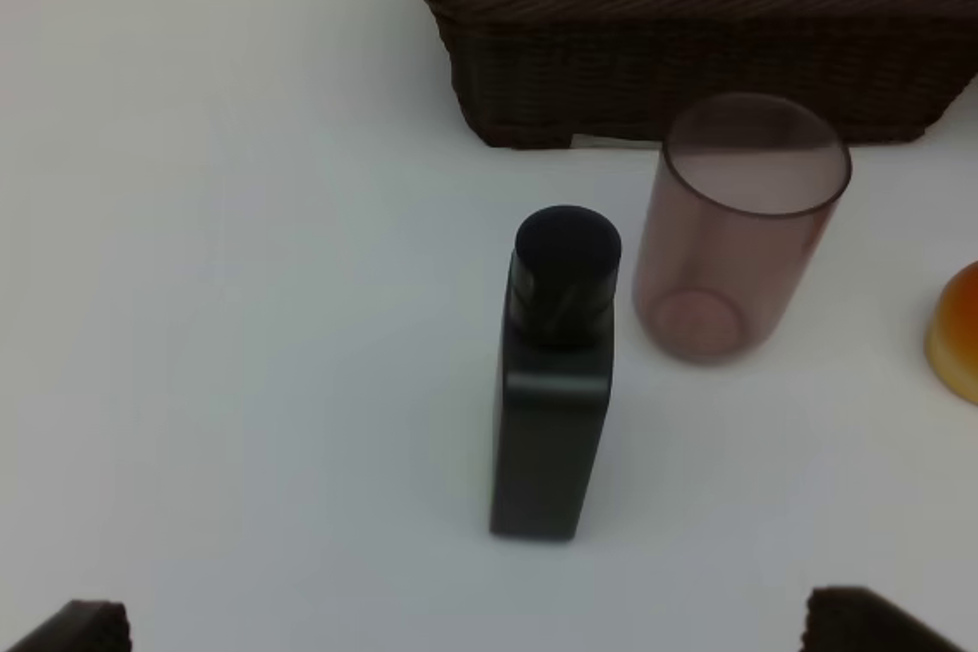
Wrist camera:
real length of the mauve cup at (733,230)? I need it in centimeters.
10.7 centimeters, roughly.

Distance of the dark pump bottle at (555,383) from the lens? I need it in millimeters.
About 313 millimeters.

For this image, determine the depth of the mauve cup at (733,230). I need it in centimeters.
Its depth is about 36.6 centimeters.

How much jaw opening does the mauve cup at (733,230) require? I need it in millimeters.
The mauve cup at (733,230): about 62 millimeters.

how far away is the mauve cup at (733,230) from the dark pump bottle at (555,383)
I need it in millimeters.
About 101 millimeters.

